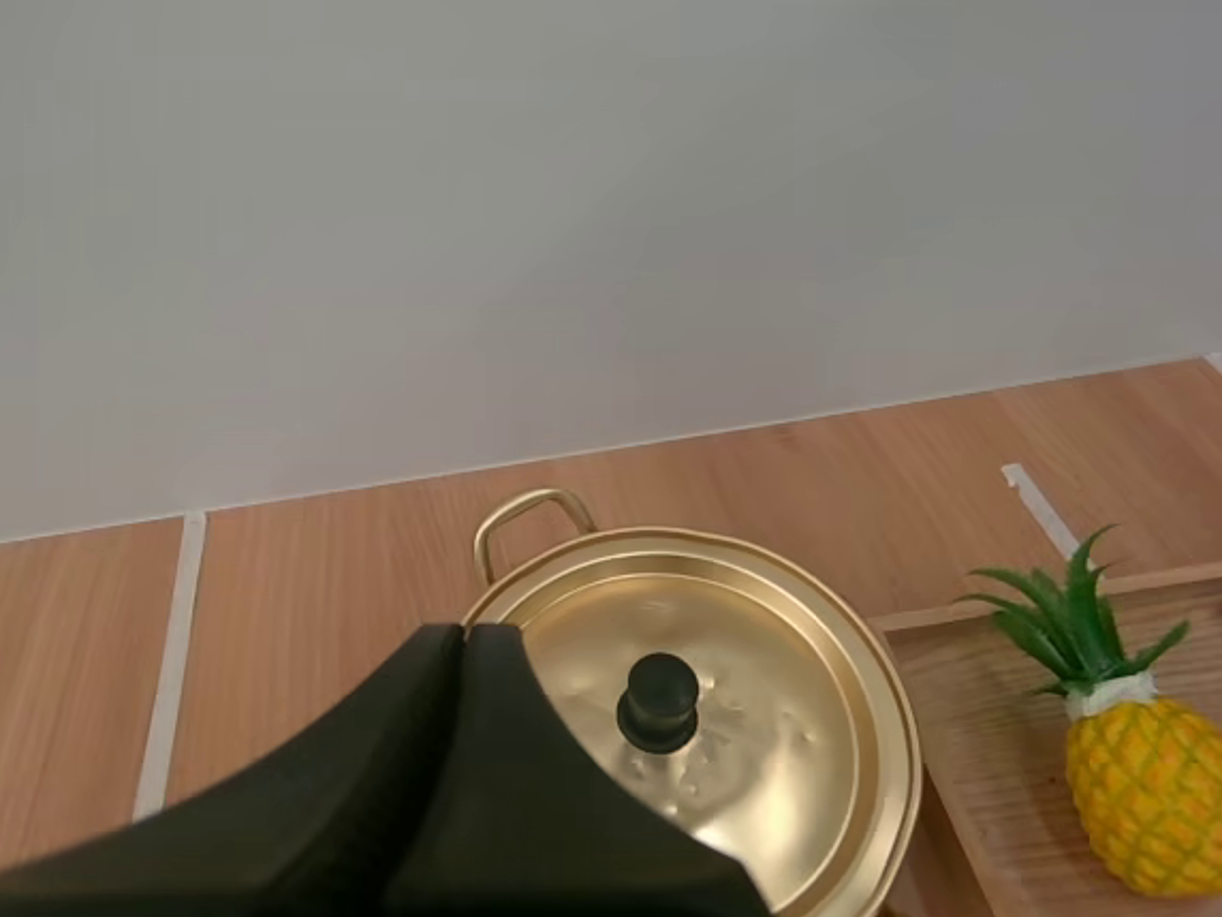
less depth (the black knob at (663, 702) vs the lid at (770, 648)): The black knob
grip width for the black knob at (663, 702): 1.0 inches
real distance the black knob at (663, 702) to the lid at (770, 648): 2.5 inches
